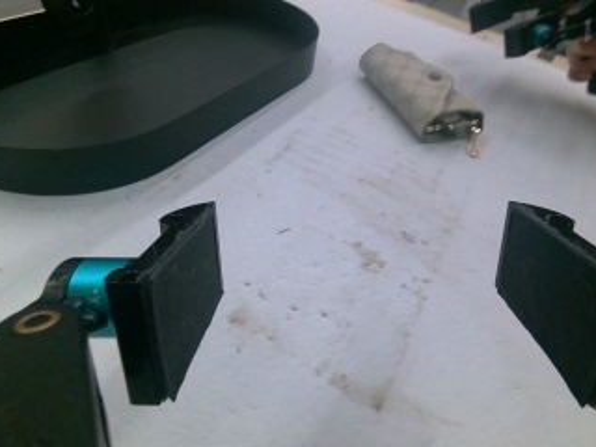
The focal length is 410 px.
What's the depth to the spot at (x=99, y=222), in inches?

It's about 8.2 in away.

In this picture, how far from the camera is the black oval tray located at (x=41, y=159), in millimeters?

About 201 mm from the camera.

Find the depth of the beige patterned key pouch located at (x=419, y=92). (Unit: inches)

Estimated at 11.9 in.

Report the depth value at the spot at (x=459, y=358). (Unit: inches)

It's 7.1 in away.

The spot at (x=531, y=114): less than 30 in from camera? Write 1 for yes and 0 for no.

1

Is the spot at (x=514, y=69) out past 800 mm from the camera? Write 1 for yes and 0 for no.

0

